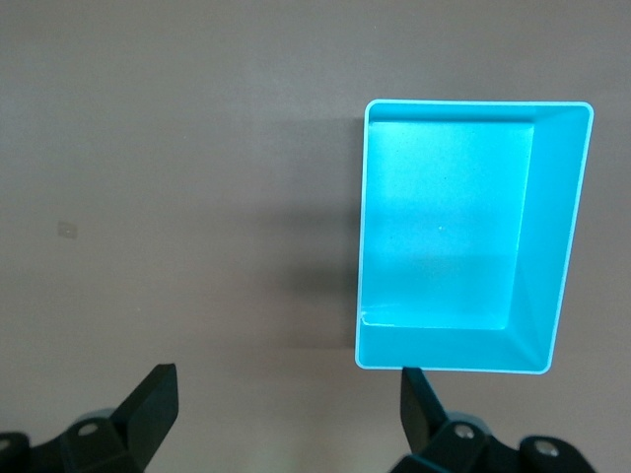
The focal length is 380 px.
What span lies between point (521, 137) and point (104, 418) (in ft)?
1.780

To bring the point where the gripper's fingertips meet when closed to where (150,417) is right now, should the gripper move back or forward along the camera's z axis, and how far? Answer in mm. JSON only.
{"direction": "back", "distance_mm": 38}

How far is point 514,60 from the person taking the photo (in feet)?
1.571

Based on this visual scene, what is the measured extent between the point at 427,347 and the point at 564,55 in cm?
41.2

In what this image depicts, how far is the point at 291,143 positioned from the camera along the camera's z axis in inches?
20.23

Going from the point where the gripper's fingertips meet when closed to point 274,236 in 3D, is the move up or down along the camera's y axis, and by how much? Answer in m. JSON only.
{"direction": "up", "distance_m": 0.063}

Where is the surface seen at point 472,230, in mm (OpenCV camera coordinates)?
(215, -11, 529)

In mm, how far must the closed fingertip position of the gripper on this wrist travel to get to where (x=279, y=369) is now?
453

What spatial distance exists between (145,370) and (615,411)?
73.4 centimetres

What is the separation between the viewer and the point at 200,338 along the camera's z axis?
585 millimetres

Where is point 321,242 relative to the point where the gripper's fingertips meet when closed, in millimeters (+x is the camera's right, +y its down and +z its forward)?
(16, -53, 379)

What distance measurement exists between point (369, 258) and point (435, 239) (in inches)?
3.77

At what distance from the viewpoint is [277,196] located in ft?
1.741

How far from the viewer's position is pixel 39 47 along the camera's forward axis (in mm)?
500

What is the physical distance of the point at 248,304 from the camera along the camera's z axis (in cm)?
56.9

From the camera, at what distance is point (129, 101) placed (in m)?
0.510

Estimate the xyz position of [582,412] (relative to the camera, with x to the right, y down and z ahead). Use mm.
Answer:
(409, 270, 585)

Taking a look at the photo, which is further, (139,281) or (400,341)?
(139,281)

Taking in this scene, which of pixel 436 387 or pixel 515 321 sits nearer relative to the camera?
pixel 515 321

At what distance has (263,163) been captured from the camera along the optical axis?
52.1 centimetres

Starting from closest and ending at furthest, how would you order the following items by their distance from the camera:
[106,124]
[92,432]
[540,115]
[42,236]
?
[92,432] < [540,115] < [106,124] < [42,236]

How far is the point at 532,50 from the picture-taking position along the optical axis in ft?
1.559

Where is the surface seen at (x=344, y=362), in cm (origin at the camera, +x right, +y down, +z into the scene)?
(4.1, 19.0, 58.3)

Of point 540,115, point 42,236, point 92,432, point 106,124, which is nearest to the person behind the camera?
point 92,432

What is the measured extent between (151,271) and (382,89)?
1.364 feet

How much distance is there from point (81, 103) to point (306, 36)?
1.039 feet

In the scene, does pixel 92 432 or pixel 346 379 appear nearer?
pixel 92 432
